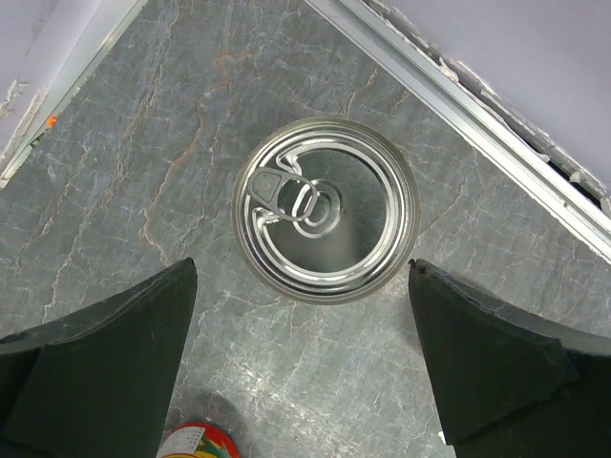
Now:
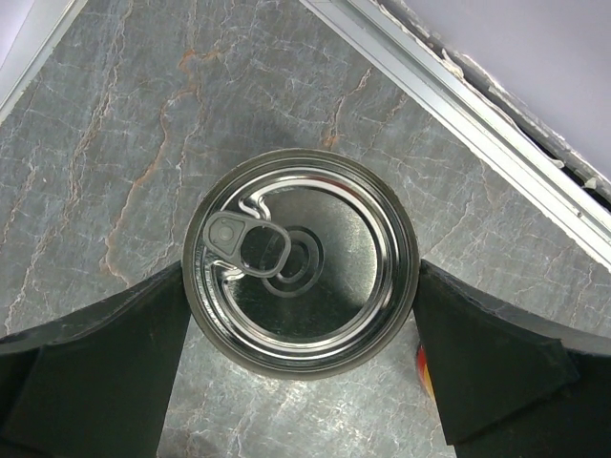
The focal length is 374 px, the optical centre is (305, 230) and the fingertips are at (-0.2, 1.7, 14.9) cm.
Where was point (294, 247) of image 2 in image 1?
[320, 197]
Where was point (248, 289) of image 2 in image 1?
[282, 231]
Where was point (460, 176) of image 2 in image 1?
[455, 162]
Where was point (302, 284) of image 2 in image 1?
[325, 228]
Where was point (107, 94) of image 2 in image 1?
[153, 87]
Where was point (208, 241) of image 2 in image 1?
[252, 191]
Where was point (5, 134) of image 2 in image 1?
[65, 119]
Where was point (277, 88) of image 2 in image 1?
[297, 84]
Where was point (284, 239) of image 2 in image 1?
[312, 191]
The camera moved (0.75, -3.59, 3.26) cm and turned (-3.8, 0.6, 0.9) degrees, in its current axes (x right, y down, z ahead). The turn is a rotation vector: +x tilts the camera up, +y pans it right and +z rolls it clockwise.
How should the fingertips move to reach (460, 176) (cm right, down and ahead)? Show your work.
Same point in image 1: (455, 162)
Lens distortion: small
Without the rotation = (455, 162) rotated by (3.8, -0.6, -0.9) degrees = (451, 134)
Disparity in y = 134 - 176 = -42 px
Pixels from centre = 134 - 230 = -96 px
Depth = (focal length * move down - pixels from centre * move ahead) / disparity = (374 * (-3.59) - (-96) * 3.26) / (-42) = (-1342.66 - (-312.96)) / (-42) = -1029.7 / (-42) = 24.5 cm
Right of the camera: about 10.3 cm
Down from the camera: about -3.5 cm
From the fingertips = (right, down, depth) - fingertips = (10.3, -3.5, 24.5) - (-0.2, 1.7, 14.9) = (10.5, -5.2, 9.6) cm
Is that point where the fingertips would close? no
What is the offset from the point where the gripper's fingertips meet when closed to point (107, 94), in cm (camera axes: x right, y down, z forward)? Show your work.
Same point in image 1: (153, 87)
Lens distortion: small
Without the rotation = (153, 87) rotated by (3.8, -0.6, -0.9) degrees = (142, 60)
Disparity in x = 142 - 107 = 35 px
Pixels from centre = 142 - 305 = -163 px
Depth = (focal length * move right - pixels from centre * move ahead) / disparity = (374 * 0.75 - (-163) * 3.26) / 35 = (280.5 - (-531.38)) / 35 = 811.88 / 35 = 23.2 cm
Right of the camera = (x - centre x) * depth / focal length = (107 - 305) * 23.2 / 374 = -12.3 cm
Down from the camera = (y - centre y) * depth / focal length = (94 - 230) * 23.2 / 374 = -8.4 cm
From the fingertips = (right, down, depth) - fingertips = (-12.3, -8.4, 23.2) - (-0.2, 1.7, 14.9) = (-12.1, -10.1, 8.3) cm
Is that point where the fingertips would close? no
